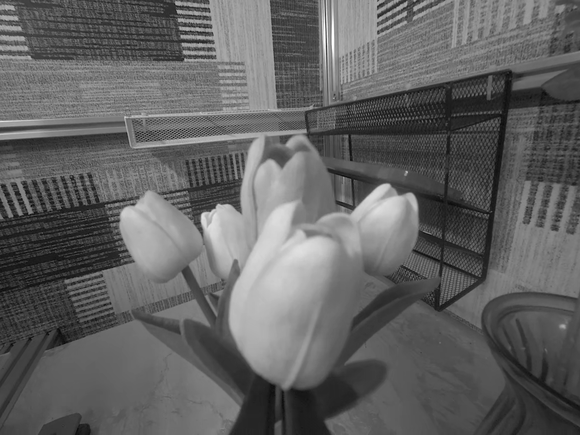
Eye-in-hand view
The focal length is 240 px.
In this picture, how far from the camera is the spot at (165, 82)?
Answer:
50.7 centimeters
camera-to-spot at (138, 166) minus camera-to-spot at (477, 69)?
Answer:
13.2 centimeters
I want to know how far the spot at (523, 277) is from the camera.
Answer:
39.8 centimeters
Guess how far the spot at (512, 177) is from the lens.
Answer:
38.5 centimeters
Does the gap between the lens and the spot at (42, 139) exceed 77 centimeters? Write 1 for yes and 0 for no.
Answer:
0
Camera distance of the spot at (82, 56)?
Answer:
43.5 centimeters
